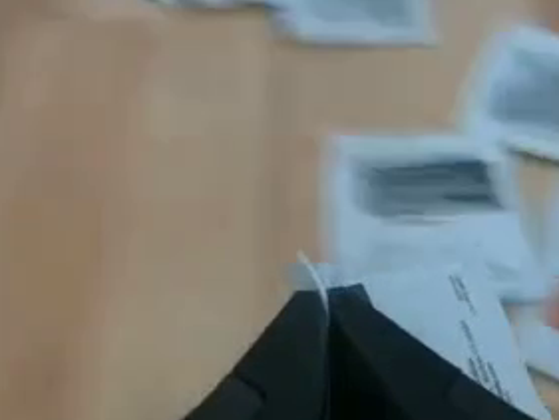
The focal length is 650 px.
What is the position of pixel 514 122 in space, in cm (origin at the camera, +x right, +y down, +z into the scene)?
(6.8, -2.5, 18.8)

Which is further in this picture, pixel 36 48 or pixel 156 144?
pixel 36 48

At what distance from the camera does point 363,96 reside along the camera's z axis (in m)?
0.200

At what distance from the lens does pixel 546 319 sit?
0.490ft

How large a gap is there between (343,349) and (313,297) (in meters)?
0.019

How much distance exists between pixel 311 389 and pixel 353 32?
0.545ft

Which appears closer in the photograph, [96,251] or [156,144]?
[96,251]

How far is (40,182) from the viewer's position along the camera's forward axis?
18.6 cm

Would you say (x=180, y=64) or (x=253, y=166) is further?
(x=180, y=64)

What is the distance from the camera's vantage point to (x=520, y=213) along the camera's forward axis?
169 millimetres

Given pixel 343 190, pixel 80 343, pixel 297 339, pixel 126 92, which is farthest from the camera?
pixel 126 92

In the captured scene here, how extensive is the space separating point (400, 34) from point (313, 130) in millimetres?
51

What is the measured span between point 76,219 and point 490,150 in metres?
0.118

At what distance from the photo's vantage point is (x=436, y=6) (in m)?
0.224

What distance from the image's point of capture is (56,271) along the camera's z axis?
6.59 inches

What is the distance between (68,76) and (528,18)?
15.5cm

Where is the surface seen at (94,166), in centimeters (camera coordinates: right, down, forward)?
(-5.4, -1.3, 18.9)

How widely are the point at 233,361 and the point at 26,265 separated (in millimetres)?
63

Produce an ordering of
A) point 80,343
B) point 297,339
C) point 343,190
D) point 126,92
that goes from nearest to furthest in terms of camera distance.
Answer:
point 297,339 < point 80,343 < point 343,190 < point 126,92

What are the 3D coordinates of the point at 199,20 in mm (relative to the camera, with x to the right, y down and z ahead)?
(-28, -66, 226)

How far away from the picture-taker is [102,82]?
0.687ft

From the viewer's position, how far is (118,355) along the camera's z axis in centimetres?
15.3

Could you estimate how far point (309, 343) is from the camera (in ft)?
0.275
